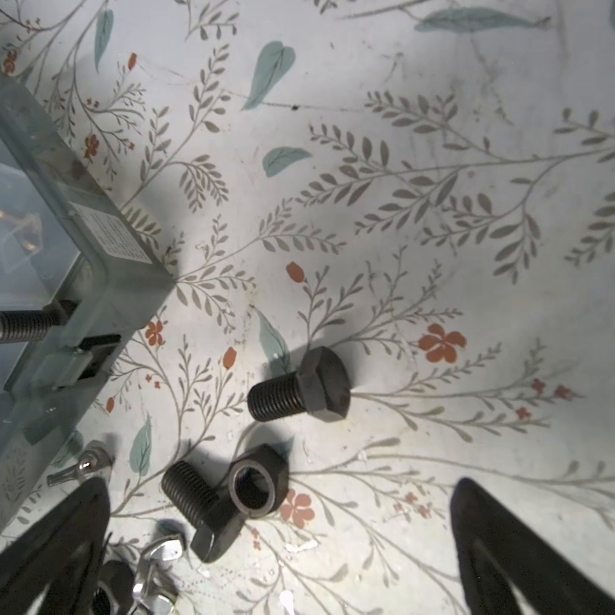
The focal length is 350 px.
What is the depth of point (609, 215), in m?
0.11
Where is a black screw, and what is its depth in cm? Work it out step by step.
Pixel: (299, 392)
Edges: (255, 384), (350, 383)
Size in pixels = √((350 - 255)² + (384 - 383)²) = 95 px
Actual size ≈ 3.9 cm
Distance = focal length × actual size / size in pixels = 350 × 3.9 / 95 = 14.4 cm
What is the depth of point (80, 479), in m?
0.20
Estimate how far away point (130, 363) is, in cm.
19.2
